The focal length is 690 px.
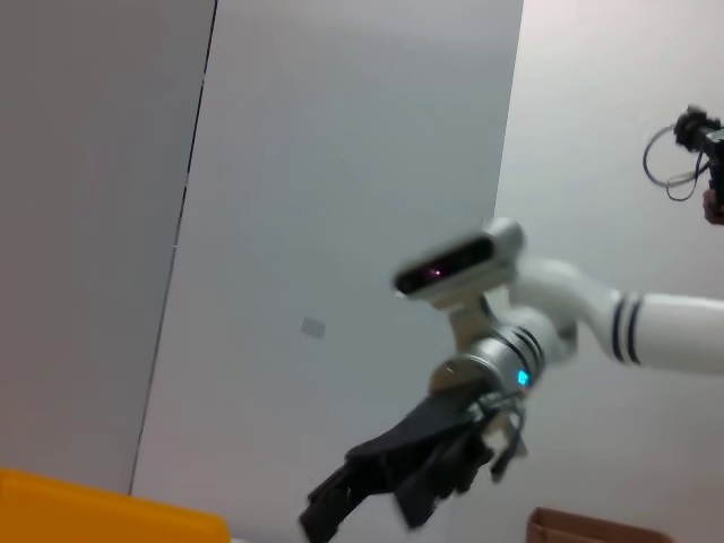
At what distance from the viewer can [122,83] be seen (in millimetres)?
732

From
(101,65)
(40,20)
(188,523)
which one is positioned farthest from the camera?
(101,65)

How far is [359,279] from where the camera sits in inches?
33.82

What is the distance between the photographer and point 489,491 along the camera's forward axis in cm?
251.2

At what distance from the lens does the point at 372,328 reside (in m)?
0.850

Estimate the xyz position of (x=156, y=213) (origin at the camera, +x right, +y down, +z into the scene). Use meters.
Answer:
(-0.239, -0.075, 0.836)

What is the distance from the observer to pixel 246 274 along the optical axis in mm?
882

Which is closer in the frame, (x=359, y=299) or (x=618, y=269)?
(x=359, y=299)

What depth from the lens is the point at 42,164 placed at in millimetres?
629

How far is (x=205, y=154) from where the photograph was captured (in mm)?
906

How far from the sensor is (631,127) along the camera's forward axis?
2.293m

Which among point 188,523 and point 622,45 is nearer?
point 188,523

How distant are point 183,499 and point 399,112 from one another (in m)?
0.554

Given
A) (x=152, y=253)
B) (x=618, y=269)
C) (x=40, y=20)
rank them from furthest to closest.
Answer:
(x=618, y=269) → (x=152, y=253) → (x=40, y=20)

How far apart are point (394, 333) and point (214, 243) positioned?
0.854 feet

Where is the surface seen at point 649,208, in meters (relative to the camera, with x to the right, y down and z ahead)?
(0.967, -0.217, 2.276)

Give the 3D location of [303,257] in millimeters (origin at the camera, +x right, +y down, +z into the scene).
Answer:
(-64, -22, 873)

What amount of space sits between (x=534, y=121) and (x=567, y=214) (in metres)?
0.336

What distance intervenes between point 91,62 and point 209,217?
26.5 centimetres

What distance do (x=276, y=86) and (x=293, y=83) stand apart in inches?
0.90

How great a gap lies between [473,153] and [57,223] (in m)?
0.482

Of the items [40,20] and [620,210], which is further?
[620,210]

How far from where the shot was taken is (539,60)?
2362mm
